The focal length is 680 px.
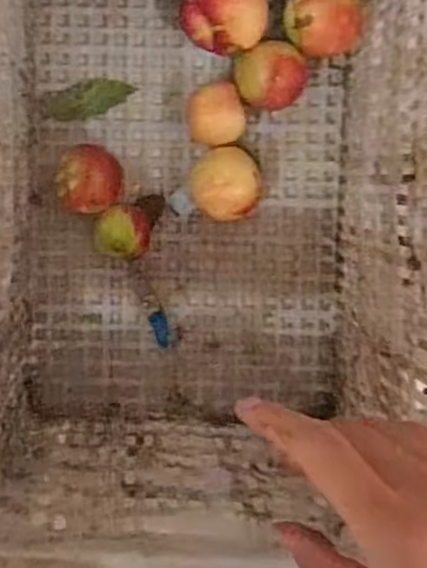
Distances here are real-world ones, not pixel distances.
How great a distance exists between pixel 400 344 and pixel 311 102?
268mm

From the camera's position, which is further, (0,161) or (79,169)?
(79,169)

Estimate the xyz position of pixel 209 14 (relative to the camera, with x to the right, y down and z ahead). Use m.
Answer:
(-0.003, -0.241, 0.589)

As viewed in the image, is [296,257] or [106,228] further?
[296,257]

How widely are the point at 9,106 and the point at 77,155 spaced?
11.8 centimetres

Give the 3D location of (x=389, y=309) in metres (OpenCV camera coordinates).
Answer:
(0.136, 0.019, 0.557)

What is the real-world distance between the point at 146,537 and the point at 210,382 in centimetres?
23.9

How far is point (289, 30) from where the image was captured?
627mm

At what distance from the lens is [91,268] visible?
676 millimetres

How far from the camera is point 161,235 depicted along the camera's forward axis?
68.2 centimetres

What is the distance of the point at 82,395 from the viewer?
68.8cm

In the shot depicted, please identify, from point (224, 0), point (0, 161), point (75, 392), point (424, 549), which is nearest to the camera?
point (424, 549)

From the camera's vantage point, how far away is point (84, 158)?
1.993 ft

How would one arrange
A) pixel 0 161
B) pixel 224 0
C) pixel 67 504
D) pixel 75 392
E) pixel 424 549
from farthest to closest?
1. pixel 75 392
2. pixel 224 0
3. pixel 67 504
4. pixel 0 161
5. pixel 424 549

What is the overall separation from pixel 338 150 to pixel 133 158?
202 mm

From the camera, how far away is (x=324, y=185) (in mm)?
687

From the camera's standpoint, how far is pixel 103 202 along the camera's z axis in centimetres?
62.2

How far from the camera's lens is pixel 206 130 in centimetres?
62.0

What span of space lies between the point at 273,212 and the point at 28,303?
0.262 metres

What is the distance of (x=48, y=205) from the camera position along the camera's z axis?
661 mm

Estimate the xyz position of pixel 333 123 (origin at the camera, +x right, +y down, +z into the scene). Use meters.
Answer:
(0.118, -0.160, 0.680)

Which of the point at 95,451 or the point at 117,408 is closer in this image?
the point at 95,451

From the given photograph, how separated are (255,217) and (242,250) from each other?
1.42 inches
